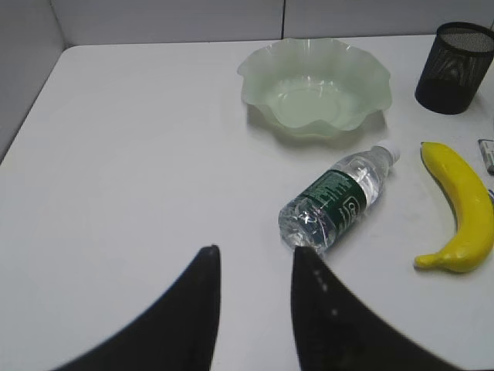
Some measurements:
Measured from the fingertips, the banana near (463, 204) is 0.363m away.
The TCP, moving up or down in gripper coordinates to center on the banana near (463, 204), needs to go 0.103m down.
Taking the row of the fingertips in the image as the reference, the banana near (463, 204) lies above it.
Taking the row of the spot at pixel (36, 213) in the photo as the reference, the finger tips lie below it.
